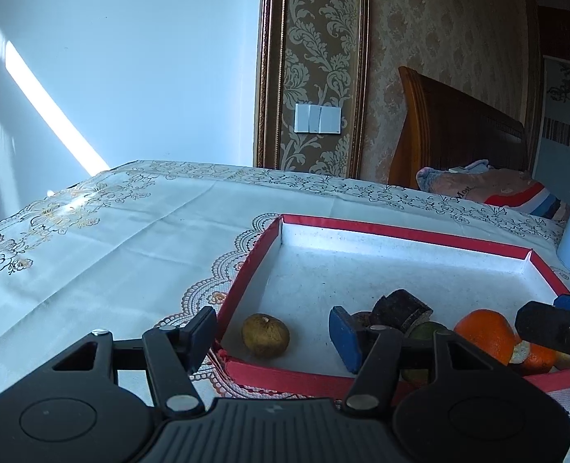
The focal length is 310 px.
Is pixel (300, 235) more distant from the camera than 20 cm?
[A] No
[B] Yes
[B]
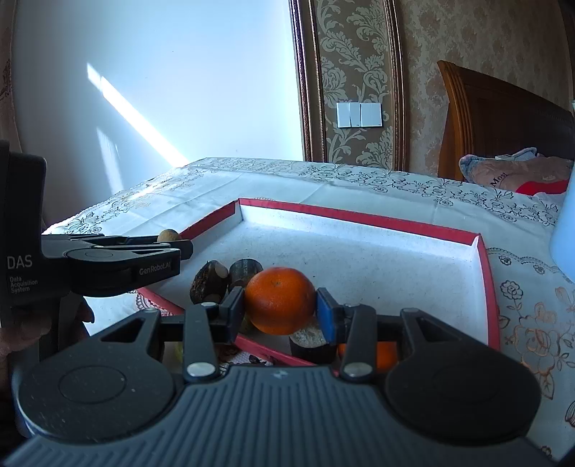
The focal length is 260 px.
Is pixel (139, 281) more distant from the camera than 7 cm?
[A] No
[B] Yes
[B]
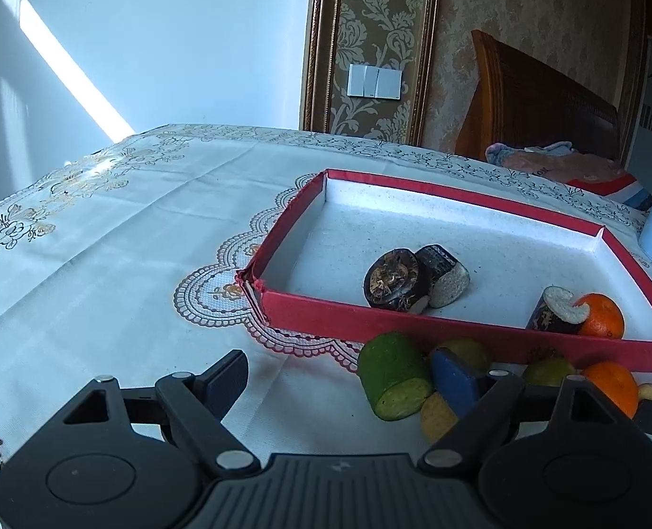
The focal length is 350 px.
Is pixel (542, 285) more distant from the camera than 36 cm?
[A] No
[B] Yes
[A]
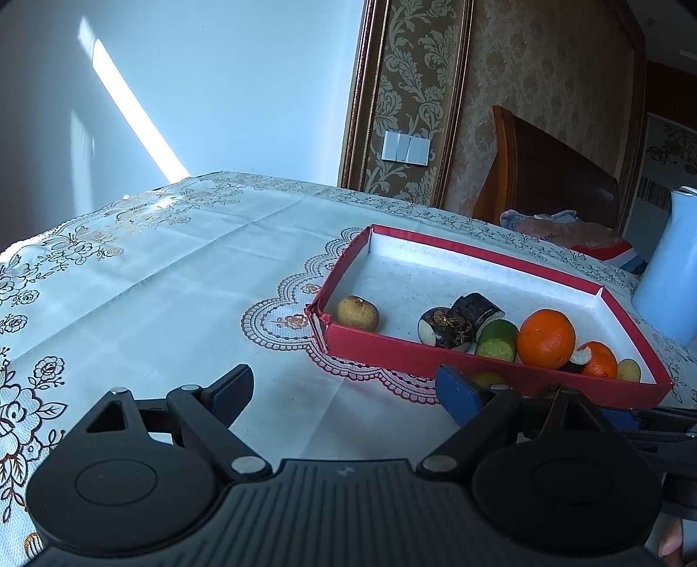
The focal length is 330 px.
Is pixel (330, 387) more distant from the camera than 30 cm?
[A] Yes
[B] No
[B]
